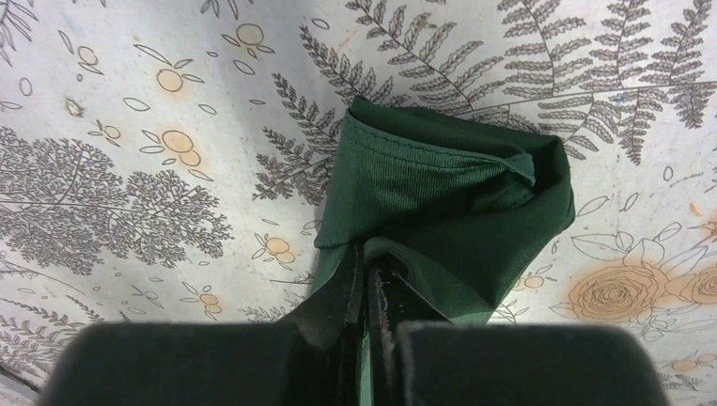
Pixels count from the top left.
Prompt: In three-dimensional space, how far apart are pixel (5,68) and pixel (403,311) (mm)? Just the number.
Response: 155

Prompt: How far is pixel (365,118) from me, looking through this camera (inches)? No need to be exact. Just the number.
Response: 5

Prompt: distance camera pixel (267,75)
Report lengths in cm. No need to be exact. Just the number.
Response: 13

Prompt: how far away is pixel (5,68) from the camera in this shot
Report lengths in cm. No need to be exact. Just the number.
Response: 14

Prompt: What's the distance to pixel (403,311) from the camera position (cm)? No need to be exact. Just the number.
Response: 8

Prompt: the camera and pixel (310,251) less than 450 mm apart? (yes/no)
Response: yes

